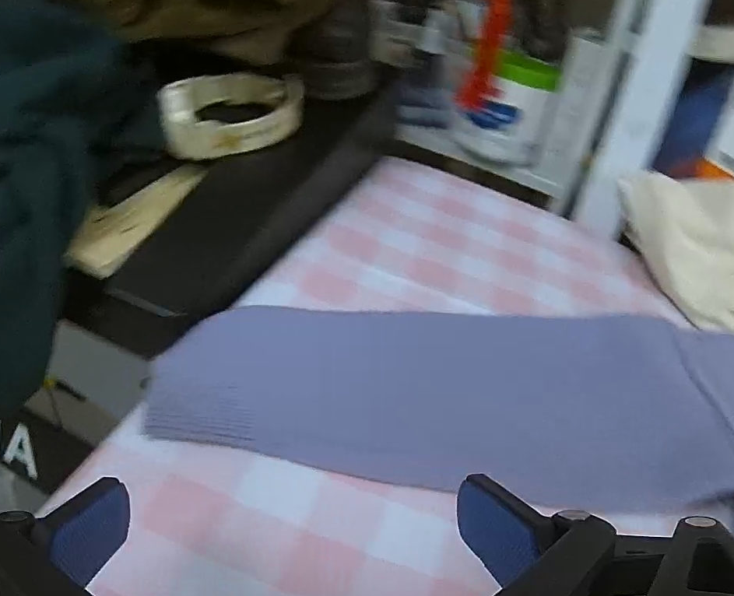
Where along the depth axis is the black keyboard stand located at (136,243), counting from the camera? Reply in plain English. The scene depth at the black keyboard stand located at (136,243) is 28.5 cm.
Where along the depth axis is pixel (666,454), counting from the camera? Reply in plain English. The scene depth at pixel (666,454) is 25.5 cm.
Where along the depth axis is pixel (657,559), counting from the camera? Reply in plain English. The scene depth at pixel (657,559) is 8.2 cm.
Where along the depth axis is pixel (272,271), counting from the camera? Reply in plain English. The scene depth at pixel (272,271) is 31.4 cm.
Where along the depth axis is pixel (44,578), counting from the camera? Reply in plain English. The scene depth at pixel (44,578) is 6.6 cm.
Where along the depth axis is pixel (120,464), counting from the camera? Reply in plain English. The scene depth at pixel (120,464) is 19.4 cm.
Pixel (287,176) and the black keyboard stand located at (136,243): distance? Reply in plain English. A string stretched from pixel (287,176) to the black keyboard stand located at (136,243) would measure 10.3 cm.
